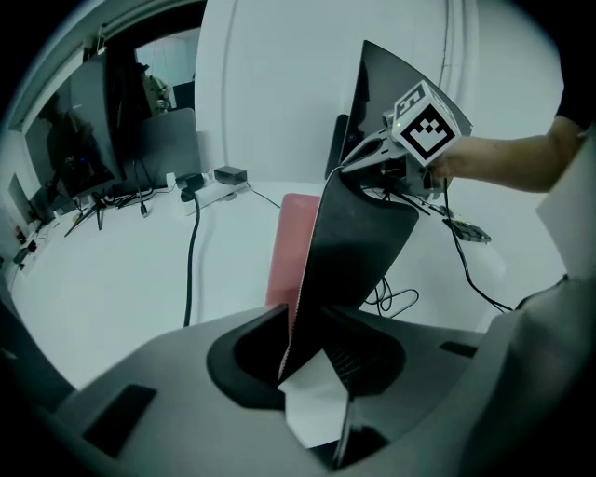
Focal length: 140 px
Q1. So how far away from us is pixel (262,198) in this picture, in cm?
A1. about 37.7 cm

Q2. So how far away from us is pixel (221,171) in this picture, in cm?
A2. about 33.5 cm

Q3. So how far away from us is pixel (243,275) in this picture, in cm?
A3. about 19.9 cm

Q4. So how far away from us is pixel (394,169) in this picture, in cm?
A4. about 17.8 cm

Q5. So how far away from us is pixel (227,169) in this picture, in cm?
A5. about 34.8 cm

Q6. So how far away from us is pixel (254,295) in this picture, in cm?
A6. about 17.7 cm

